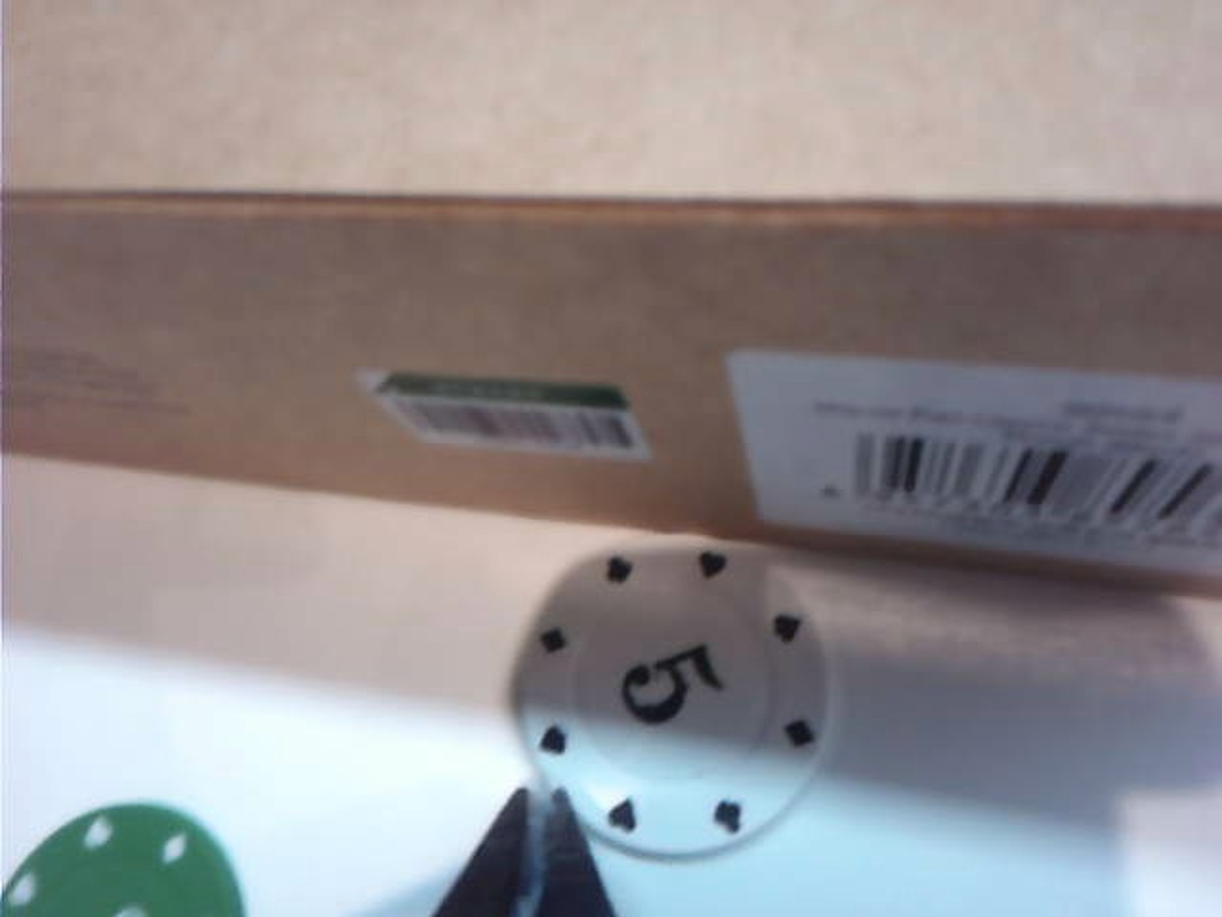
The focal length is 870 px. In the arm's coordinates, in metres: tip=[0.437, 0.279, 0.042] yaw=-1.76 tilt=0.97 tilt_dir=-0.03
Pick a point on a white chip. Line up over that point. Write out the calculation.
White chip: at (669, 698)
Spot straight below the gripper: (570, 798)
Offset right in the image ≈ 0.012 m
Offset up in the image ≈ 0.011 m
Image right, in the arm's axes = (cos(yaw), sin(yaw)) = (cos(-1.76), sin(-1.76)) = (-0.188, -0.982)
Image up, in the arm's axes = (-sin(yaw), cos(yaw)) = (0.982, -0.188)
Move = offset right × image right + offset up × image up = 0.012 × (-0.188, -0.982) + 0.011 × (0.982, -0.188) = (0.009, -0.014) m
Target = tip + move = (0.437, 0.279) + (0.009, -0.014) = (0.446, 0.265) m
Distance to move = √(0.009² + (-0.014)²) = 0.017 m
Lined up before the move (within 0.02 m)? 0.017 < 0.02, so yes
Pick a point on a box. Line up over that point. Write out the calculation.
Box: at (573, 363)
Spot straight below the gripper: (570, 798)
Offset right in the image ≈ 0.012 m
Offset up in the image ≈ 0.033 m
Image right, in the arm's axes = (cos(yaw), sin(yaw)) = (cos(-1.76), sin(-1.76)) = (-0.188, -0.982)
Image up, in the arm's axes = (-sin(yaw), cos(yaw)) = (0.982, -0.188)
Move = offset right × image right + offset up × image up = 0.012 × (-0.188, -0.982) + 0.033 × (0.982, -0.188) = (0.030, -0.018) m
Target = tip + move = (0.437, 0.279) + (0.030, -0.018) = (0.467, 0.261) m
Distance to move = √(0.030² + (-0.018)²) = 0.035 m
Lined up before the move (within 0.02 m)? 0.035 ≥ 0.02, so no
